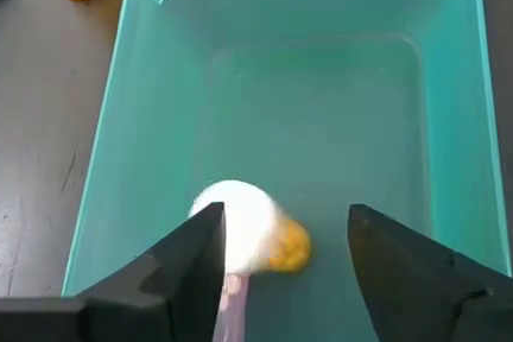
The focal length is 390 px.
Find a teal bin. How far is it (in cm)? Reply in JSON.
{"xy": [299, 81], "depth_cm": 18.8}
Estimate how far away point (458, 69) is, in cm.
12.8
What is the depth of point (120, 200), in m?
0.140
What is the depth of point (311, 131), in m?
0.180
